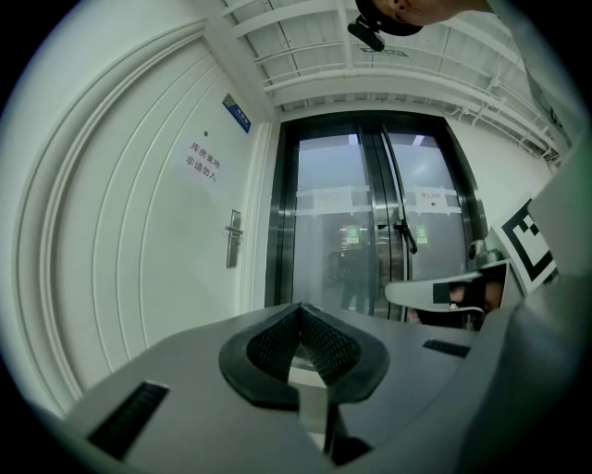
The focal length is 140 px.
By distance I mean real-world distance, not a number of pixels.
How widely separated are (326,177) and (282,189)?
406mm

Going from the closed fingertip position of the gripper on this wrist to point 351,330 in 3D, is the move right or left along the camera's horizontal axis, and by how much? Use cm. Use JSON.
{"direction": "right", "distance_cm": 2.1}

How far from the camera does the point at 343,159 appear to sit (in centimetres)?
113.4

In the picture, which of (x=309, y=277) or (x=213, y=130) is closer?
(x=213, y=130)

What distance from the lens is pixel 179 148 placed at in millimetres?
410

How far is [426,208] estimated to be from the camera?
2.818 ft

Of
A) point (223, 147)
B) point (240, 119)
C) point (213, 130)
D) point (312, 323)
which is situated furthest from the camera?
point (240, 119)

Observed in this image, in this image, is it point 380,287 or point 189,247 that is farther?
point 380,287

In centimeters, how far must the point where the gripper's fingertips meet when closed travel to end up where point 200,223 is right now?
63.7

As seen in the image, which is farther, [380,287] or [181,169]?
[380,287]

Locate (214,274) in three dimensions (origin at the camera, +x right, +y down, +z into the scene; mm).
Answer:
(-409, 185, 615)

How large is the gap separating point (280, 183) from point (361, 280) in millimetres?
1017

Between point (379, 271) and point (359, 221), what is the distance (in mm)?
398

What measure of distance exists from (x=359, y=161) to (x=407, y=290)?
1287 millimetres

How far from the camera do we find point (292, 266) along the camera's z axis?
111.2 centimetres

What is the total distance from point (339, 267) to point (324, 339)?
991 millimetres

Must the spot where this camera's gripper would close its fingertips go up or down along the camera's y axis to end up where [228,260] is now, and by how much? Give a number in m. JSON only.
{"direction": "down", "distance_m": 0.076}

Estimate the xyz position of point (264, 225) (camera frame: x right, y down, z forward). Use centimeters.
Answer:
(-24.6, -8.4, 101.0)

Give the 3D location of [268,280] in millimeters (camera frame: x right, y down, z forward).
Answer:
(-215, 324, 1010)

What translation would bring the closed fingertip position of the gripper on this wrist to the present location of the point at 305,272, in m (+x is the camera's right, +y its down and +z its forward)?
(0.057, 0.228, 0.965)

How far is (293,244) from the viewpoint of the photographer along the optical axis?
3.722 feet

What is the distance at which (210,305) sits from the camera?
57.0 centimetres

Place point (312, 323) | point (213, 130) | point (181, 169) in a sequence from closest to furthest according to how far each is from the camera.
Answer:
1. point (312, 323)
2. point (181, 169)
3. point (213, 130)

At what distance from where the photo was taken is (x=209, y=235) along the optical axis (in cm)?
60.4

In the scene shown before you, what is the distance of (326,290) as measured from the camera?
100.4 cm

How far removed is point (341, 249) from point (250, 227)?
672 millimetres

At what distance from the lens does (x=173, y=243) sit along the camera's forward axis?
427 millimetres
